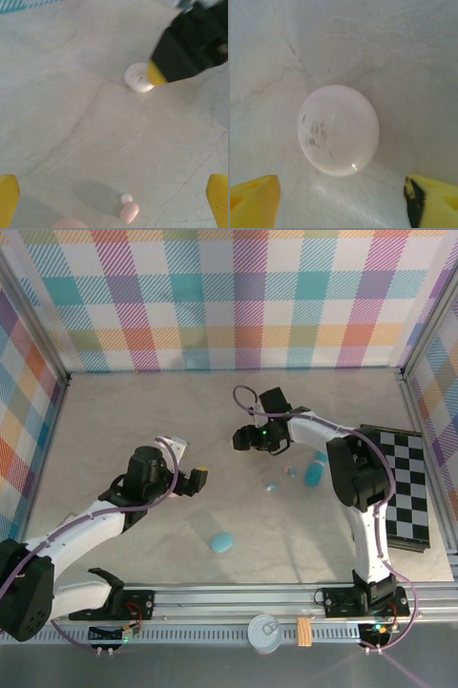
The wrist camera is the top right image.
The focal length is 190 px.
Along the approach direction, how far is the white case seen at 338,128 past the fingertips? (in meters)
0.013 meters.
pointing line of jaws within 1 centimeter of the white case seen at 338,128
Nope.
